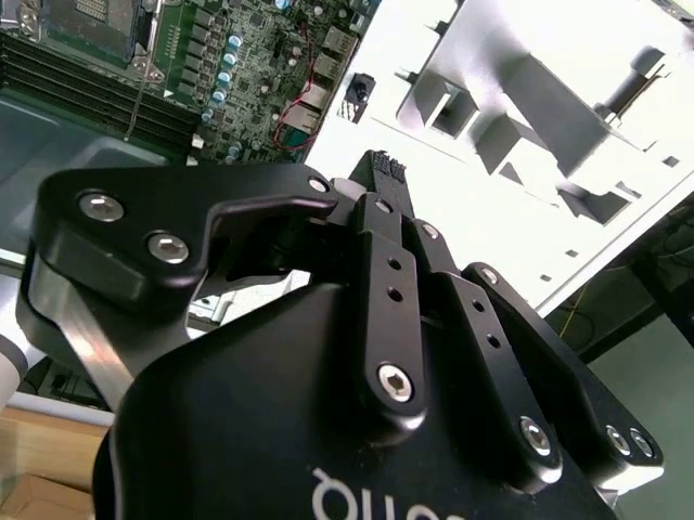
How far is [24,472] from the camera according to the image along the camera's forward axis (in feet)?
3.608

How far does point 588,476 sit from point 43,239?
0.115 meters

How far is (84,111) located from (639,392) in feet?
6.590

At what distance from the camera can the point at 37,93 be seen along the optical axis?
315 mm

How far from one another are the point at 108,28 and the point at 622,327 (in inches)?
79.50

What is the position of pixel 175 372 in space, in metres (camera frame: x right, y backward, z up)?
(-0.024, -0.061, -0.016)

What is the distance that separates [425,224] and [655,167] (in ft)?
1.183

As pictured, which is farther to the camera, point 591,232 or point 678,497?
point 678,497

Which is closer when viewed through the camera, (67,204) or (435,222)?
(67,204)

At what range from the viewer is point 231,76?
0.307 metres

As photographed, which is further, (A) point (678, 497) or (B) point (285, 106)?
(A) point (678, 497)

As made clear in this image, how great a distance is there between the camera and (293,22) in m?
0.286

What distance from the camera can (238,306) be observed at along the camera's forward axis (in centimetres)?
25.2

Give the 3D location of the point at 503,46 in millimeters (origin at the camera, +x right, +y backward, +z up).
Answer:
(116, -311, 155)

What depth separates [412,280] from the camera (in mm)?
101

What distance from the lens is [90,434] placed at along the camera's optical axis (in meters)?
1.003

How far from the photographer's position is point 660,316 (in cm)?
166.1

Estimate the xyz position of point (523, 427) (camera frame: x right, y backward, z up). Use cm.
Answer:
(3.1, -7.5, -3.0)

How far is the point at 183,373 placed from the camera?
0.061 meters

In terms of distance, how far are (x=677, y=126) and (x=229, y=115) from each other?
14.13 inches

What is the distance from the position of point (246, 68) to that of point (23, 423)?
1058 millimetres

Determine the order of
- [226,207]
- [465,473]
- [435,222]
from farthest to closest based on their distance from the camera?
[435,222] → [226,207] → [465,473]

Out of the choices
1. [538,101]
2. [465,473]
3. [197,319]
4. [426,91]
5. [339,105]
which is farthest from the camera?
[426,91]
